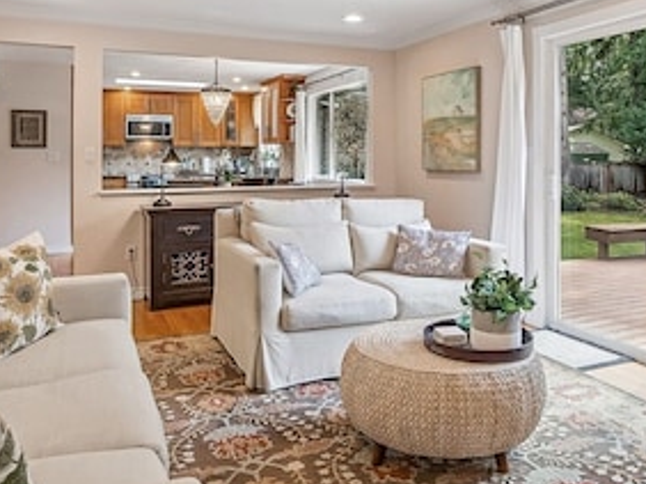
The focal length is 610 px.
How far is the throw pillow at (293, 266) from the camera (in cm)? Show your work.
Endpoints: (282, 242), (297, 296)
True size ≈ 31.2 cm
Size in pixels = sqrt((297 - 282)^2 + (296 - 242)^2) = 56 px
Depth = focal length * true size / size in pixels = 610 * 31.2 / 56 = 339.9 cm
